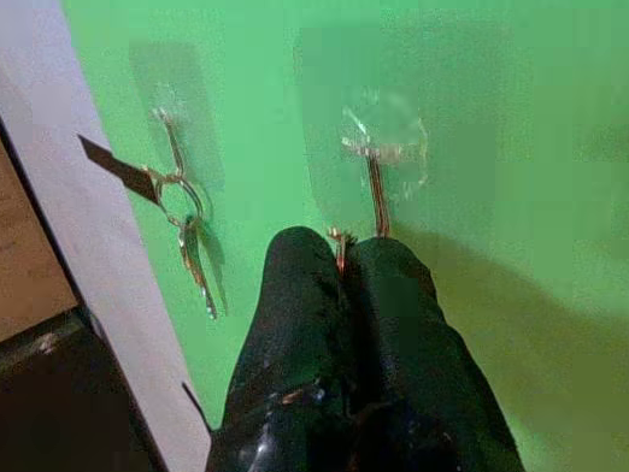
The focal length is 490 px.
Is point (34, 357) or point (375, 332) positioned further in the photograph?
point (34, 357)

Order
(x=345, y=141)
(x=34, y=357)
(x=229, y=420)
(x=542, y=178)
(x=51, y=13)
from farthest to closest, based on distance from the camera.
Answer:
(x=34, y=357)
(x=51, y=13)
(x=345, y=141)
(x=542, y=178)
(x=229, y=420)

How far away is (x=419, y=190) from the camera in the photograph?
0.348 ft

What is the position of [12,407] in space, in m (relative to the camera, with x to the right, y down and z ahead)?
(-0.351, 0.199, 0.559)

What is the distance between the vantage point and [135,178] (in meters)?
0.243

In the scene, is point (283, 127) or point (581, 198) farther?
point (283, 127)

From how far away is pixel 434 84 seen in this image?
93mm

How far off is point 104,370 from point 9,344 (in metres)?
0.114

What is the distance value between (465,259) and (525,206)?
0.064 ft

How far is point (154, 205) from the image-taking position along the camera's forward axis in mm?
240

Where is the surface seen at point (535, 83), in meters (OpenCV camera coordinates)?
(0.036, -0.025, 0.079)

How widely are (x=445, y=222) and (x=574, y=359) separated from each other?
36 mm

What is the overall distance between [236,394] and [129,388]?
65.5cm

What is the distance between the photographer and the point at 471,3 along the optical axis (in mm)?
81

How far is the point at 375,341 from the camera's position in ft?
0.235

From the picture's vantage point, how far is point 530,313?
9.9 cm

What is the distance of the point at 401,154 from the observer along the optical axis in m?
0.105

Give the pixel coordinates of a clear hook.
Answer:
[381,145]
